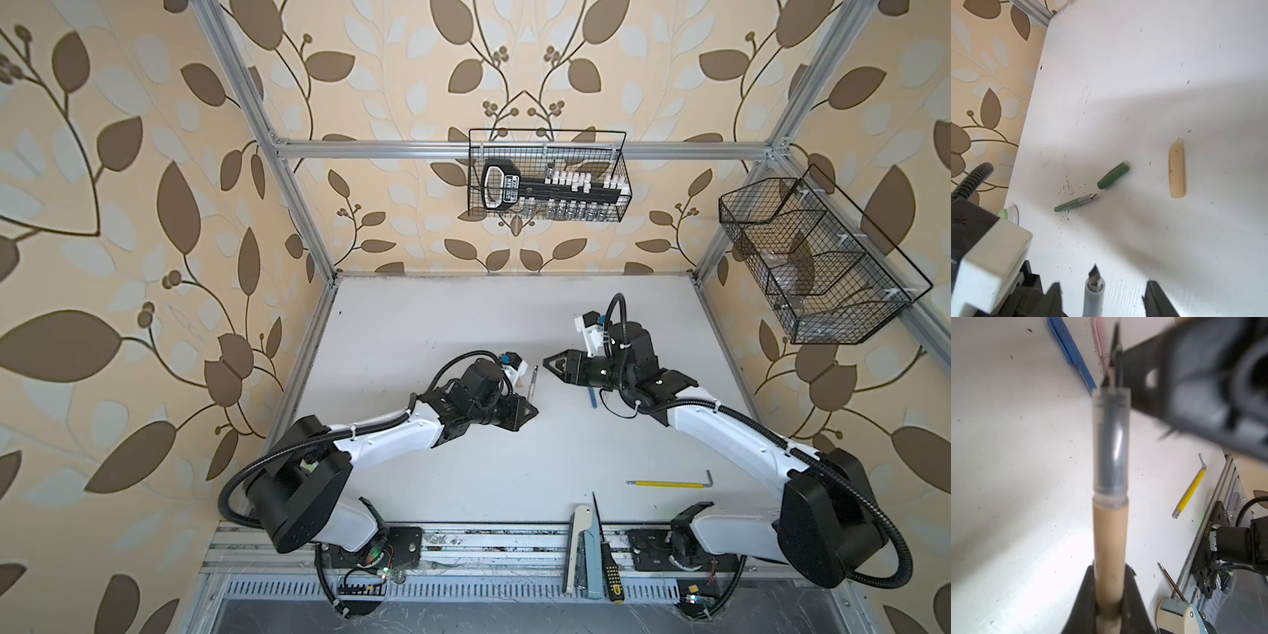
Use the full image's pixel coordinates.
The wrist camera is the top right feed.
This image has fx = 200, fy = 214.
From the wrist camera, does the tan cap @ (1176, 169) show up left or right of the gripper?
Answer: Right
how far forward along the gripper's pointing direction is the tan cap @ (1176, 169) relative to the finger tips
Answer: 141 millimetres
